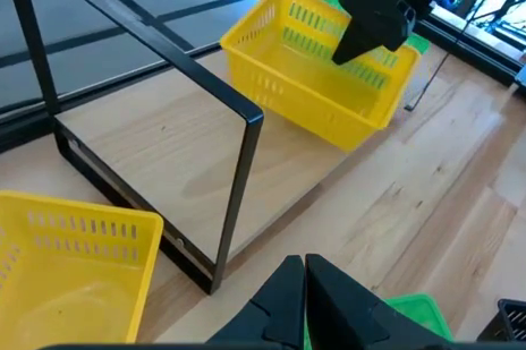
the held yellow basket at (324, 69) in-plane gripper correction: 0.051 meters right / 0.061 meters up
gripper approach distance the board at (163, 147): 0.220 meters
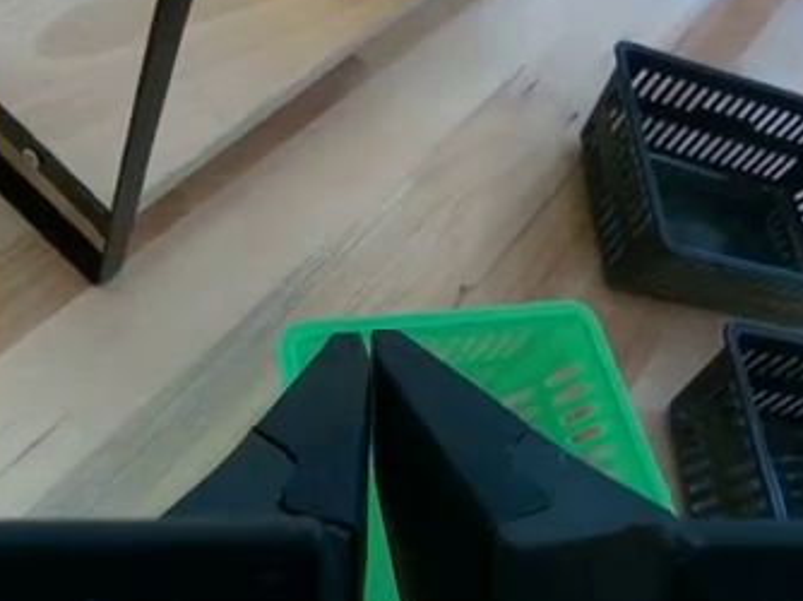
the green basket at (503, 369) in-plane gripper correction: 0.065 meters right / 0.086 meters down
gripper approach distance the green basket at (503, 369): 0.150 meters
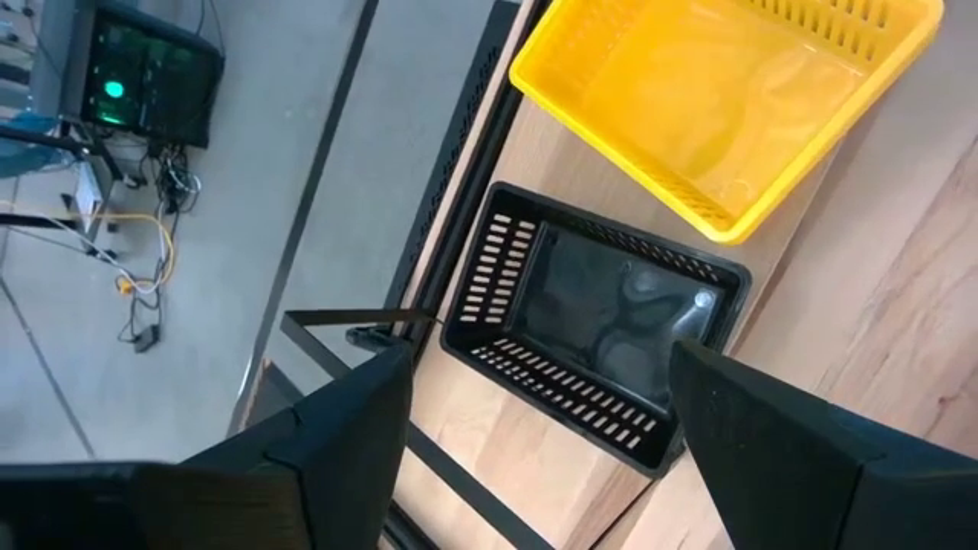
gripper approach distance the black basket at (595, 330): 0.196 meters
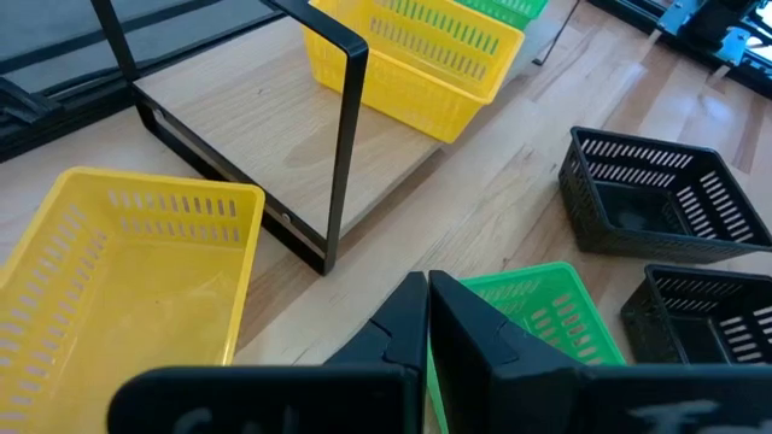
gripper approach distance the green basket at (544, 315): 0.140 meters
